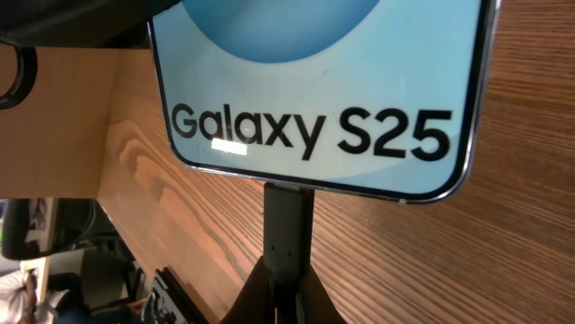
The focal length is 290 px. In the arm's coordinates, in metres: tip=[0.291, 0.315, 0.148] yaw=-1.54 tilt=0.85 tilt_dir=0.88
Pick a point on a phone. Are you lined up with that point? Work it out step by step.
Phone: at (314, 91)
Spot straight below the gripper: (425, 224)
Gap right in the picture ≈ 0.032 m, ignoring height (the point only appears left of the landing spot because of the viewpoint)
Gap up in the picture ≈ 0.044 m
Picture right, in the arm's axes = (cos(yaw), sin(yaw)) = (cos(-1.54), sin(-1.54)) = (0.031, -1.000)
Picture up, in the arm's axes = (-sin(yaw), cos(yaw)) = (1.000, 0.031)
Move = gap right × picture right + gap up × picture up = 0.032 × (0.031, -1.000) + 0.044 × (1.000, 0.031) = (0.045, -0.031) m
Target = tip + move = (0.291, 0.315) + (0.045, -0.031) = (0.336, 0.284) m
Length of the move = √(0.045² + (-0.031)²) = 0.055 m
Lined up (within 0.02 m)? 0.055 ≥ 0.02, so no
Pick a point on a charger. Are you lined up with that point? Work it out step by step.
Charger: at (287, 221)
Spot straight below the gripper: (425, 224)
Gap right in the picture ≈ 0.016 m, ignoring height (the point only appears left of the landing spot because of the viewpoint)
Gap up in the picture ≈ 0.018 m
Picture right, in the arm's axes = (cos(yaw), sin(yaw)) = (cos(-1.54), sin(-1.54)) = (0.031, -1.000)
Picture up, in the arm's axes = (-sin(yaw), cos(yaw)) = (1.000, 0.031)
Move = gap right × picture right + gap up × picture up = 0.016 × (0.031, -1.000) + 0.018 × (1.000, 0.031) = (0.018, -0.015) m
Target = tip + move = (0.291, 0.315) + (0.018, -0.015) = (0.309, 0.300) m
Length of the move = √(0.018² + (-0.015)²) = 0.023 m
Lined up (within 0.02 m)? 0.023 ≥ 0.02, so no
